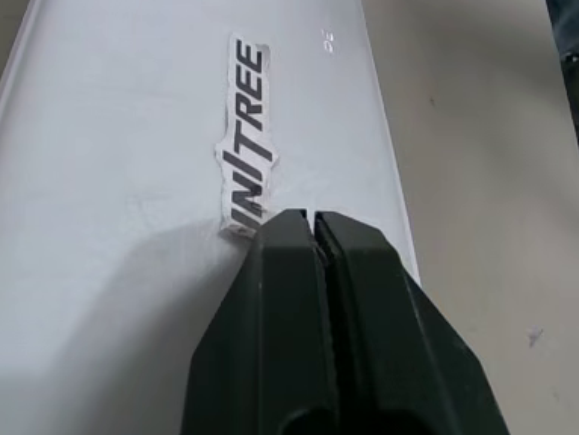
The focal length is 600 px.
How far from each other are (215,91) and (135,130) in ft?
0.07

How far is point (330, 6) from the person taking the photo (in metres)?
0.16

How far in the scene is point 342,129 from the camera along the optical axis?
0.453 ft

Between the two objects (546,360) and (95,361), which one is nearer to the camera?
(95,361)

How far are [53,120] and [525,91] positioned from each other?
0.654 feet

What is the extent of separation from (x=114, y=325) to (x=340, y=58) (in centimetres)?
9.5

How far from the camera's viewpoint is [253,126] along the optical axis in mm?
121

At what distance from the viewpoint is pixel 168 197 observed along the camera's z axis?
10.1cm

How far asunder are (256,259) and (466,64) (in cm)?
16.8

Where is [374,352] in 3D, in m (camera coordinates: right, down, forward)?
(0.009, 0.014, 0.064)

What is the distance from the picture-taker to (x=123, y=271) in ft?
0.30

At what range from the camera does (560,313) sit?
183 mm

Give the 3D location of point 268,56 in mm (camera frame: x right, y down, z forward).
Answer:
(-5, -37, 134)

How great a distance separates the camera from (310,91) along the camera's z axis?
5.41 inches

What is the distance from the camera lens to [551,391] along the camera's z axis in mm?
163

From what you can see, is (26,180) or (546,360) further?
(546,360)

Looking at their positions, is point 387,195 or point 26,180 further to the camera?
point 387,195
